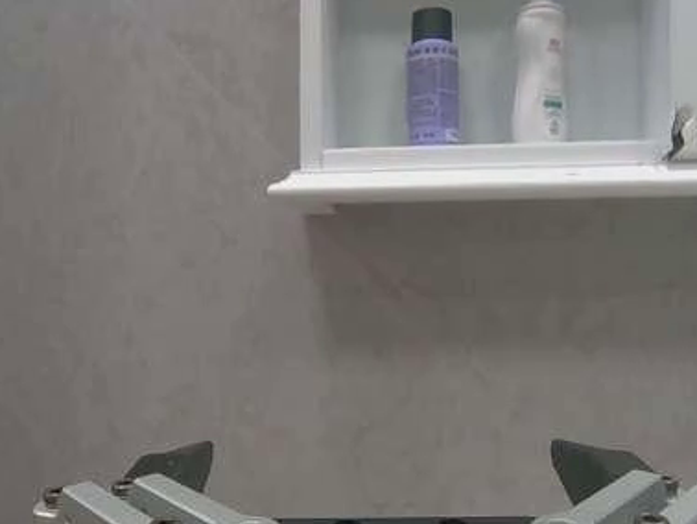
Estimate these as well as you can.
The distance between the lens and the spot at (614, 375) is 0.625 m.
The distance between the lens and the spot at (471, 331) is 0.645 m.
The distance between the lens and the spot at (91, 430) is 0.701 m.
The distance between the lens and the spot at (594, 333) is 0.629 m.
